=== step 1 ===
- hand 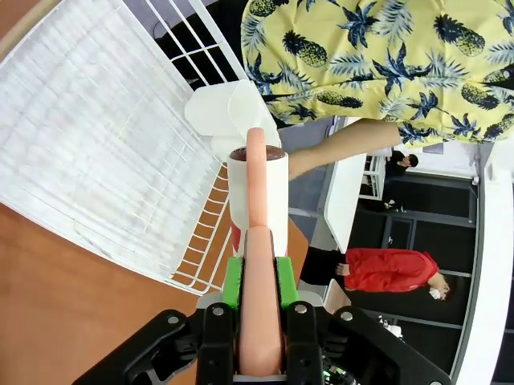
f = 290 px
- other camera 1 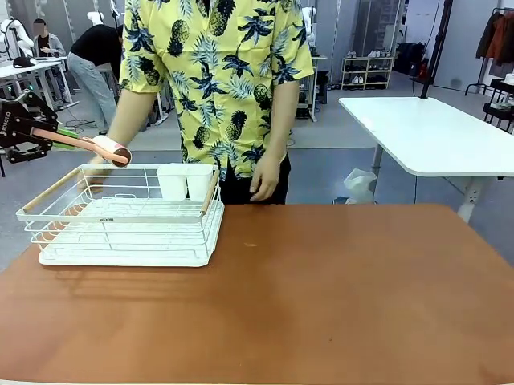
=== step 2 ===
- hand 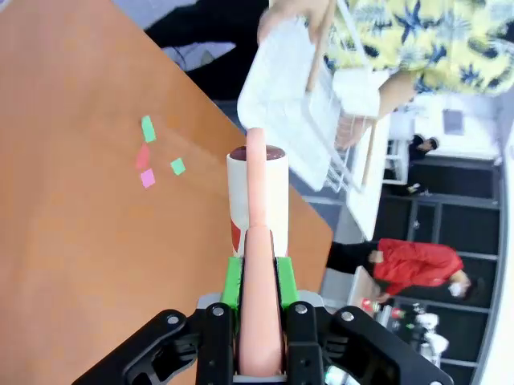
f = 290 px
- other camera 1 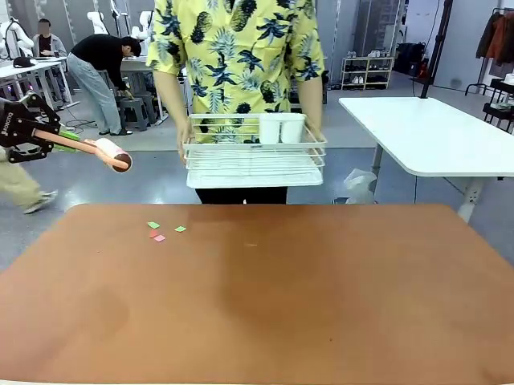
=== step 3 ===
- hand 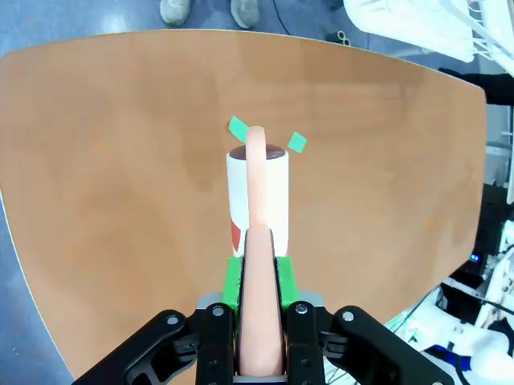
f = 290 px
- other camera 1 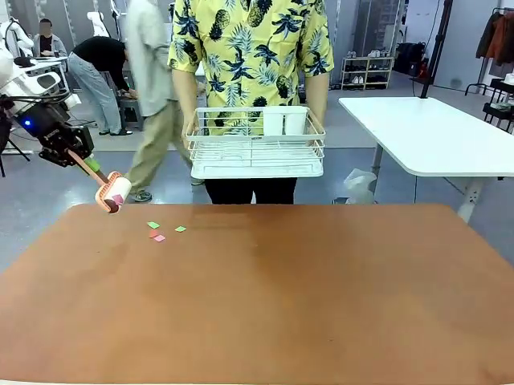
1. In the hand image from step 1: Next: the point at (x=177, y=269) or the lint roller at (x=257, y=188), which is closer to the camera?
lint roller at (x=257, y=188)
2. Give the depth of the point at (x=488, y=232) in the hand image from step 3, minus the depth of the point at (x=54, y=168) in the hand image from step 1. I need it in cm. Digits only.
111.8
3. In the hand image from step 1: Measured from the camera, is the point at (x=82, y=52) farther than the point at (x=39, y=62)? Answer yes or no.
Yes
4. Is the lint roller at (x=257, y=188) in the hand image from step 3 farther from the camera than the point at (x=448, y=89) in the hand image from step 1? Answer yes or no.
No
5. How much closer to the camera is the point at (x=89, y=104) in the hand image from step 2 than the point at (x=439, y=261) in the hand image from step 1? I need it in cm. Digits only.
381.2
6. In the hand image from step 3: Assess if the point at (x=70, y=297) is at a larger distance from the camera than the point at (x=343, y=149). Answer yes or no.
No
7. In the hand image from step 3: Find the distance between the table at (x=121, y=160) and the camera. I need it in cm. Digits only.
29.1
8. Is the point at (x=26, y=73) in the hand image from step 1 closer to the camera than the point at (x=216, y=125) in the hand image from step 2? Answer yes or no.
Yes
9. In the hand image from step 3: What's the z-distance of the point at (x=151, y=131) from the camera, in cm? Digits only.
29.9
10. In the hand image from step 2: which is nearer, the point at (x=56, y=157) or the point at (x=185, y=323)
point at (x=185, y=323)
